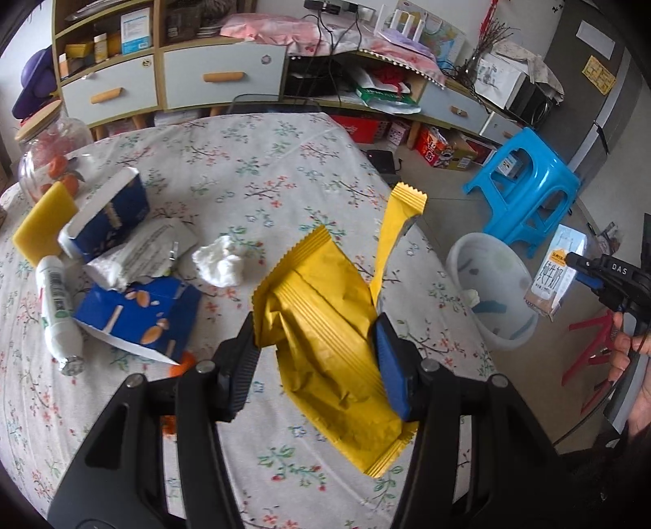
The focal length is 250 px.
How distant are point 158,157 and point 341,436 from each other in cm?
36.2

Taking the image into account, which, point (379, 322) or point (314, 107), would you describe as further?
point (314, 107)

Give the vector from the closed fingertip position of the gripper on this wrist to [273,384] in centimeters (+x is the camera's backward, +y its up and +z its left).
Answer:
(-3.5, -5.9, 3.1)

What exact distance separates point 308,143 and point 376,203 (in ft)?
0.461

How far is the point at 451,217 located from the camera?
2.767 ft

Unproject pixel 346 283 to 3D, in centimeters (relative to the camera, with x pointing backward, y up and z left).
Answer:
(-11.5, -1.2, -1.4)

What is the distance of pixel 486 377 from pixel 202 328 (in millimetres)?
272

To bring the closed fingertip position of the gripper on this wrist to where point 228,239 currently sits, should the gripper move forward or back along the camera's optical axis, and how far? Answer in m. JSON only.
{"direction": "forward", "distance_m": 0.072}

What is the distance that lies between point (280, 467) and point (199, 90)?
84.2cm

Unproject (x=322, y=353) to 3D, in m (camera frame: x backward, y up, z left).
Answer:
(-0.105, -0.042, -0.003)

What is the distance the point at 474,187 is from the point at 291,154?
0.975m

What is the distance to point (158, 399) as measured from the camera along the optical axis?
2.44 inches

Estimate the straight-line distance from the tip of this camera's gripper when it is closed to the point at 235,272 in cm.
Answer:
9.3

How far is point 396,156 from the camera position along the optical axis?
0.999 metres

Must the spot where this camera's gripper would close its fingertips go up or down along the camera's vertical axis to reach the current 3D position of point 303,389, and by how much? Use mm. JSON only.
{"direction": "down", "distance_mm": 26}

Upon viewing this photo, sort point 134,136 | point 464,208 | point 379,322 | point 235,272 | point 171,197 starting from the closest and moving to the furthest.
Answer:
point 379,322
point 235,272
point 171,197
point 134,136
point 464,208

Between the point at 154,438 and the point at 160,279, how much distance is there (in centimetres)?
15.4

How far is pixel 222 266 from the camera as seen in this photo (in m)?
0.193

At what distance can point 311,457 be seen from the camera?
137mm

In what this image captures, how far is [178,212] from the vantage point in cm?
23.3

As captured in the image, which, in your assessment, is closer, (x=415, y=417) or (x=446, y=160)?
(x=415, y=417)

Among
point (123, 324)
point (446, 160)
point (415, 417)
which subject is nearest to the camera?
point (415, 417)

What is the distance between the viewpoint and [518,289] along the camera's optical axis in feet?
1.045

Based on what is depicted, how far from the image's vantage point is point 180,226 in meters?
0.211

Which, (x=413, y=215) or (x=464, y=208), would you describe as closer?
(x=413, y=215)

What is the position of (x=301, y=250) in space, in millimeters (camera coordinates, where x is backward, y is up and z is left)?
(-123, 3, 7)

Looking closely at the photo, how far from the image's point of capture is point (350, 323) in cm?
10.8
